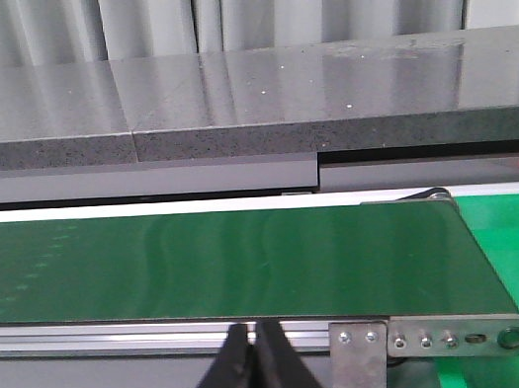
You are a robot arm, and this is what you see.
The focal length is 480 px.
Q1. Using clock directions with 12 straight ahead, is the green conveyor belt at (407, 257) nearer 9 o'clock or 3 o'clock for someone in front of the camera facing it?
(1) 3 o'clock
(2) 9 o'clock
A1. 2

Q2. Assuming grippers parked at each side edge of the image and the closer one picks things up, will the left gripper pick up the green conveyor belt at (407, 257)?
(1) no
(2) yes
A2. 1

